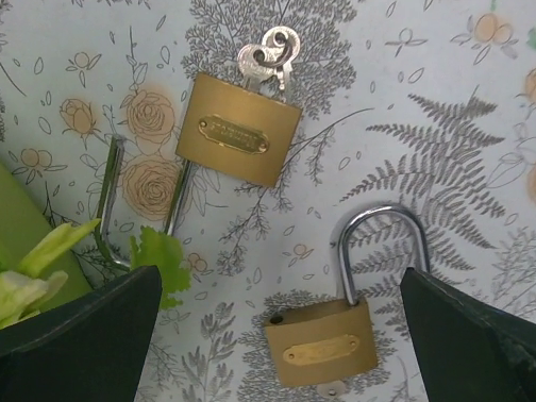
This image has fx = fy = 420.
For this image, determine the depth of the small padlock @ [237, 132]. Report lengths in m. 0.213
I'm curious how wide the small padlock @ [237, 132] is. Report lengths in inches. 2.2
